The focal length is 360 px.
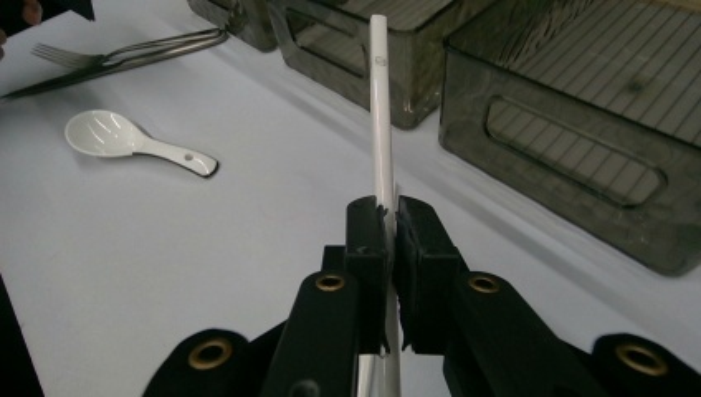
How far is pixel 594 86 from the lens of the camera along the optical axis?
256 millimetres

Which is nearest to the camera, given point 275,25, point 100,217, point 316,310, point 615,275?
point 316,310

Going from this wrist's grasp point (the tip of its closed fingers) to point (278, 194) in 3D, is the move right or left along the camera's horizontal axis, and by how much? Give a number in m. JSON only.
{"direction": "left", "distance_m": 0.057}

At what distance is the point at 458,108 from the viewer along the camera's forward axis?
208mm

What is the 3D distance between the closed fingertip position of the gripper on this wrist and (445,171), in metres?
0.134

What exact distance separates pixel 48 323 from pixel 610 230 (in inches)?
12.62

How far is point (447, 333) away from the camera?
0.072m

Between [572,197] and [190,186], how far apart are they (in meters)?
0.243

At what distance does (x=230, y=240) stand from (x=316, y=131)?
10.3 cm

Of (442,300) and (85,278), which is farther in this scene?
(85,278)

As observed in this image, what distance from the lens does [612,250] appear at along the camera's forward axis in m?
0.187

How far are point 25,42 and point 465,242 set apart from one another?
0.553 metres

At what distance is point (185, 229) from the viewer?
23.9cm

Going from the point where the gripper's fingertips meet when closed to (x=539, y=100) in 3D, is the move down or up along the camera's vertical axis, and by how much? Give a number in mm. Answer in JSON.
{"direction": "up", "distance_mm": 51}

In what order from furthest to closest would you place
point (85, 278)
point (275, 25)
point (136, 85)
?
point (136, 85), point (275, 25), point (85, 278)

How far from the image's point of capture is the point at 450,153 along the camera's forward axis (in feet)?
0.790

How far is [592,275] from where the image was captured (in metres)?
0.182

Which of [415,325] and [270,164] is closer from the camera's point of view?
[415,325]

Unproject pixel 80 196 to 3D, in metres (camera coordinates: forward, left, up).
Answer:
(0.272, 0.206, 0.002)

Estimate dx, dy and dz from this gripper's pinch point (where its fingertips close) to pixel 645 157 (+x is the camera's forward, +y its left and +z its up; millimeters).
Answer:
(32, -111, 23)

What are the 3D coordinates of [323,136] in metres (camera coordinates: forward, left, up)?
(0.269, 0.020, 0.046)

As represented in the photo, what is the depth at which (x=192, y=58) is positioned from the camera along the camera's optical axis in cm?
35.9

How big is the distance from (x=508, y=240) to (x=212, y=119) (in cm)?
24.3

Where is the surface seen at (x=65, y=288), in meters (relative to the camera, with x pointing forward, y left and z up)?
(0.227, 0.181, -0.058)

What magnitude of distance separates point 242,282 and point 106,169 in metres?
0.167

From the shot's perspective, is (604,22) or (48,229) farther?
(604,22)

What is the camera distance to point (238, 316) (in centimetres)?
19.9
